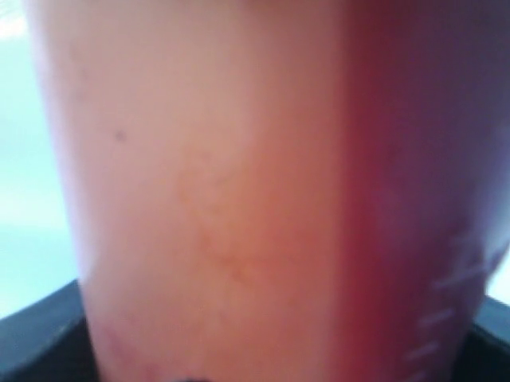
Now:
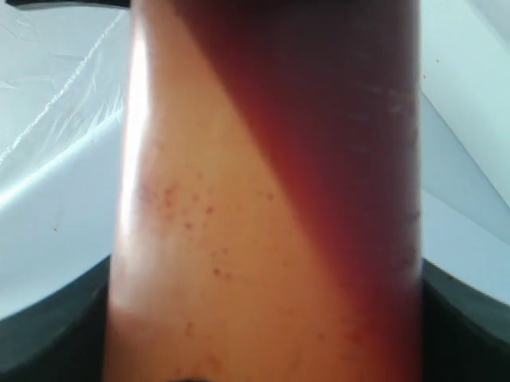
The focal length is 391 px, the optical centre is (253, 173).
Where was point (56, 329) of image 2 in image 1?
on the gripper
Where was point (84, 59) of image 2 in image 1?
out of view
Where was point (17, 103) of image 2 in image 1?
out of view
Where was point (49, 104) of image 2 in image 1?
out of view
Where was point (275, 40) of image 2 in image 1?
out of view
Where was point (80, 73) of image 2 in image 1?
out of view
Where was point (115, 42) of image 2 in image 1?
out of view
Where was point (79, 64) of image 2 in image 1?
out of view
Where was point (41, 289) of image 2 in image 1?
out of view
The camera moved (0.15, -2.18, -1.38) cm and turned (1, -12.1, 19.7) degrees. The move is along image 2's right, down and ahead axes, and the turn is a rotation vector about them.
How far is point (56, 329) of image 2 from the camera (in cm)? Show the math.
Same point in image 1: it moves with the camera, so can't triangulate
Depth ≈ 6.8 cm
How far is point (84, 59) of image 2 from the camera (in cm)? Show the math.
Same point in image 1: out of view, so can't triangulate
Depth ≈ 52.3 cm
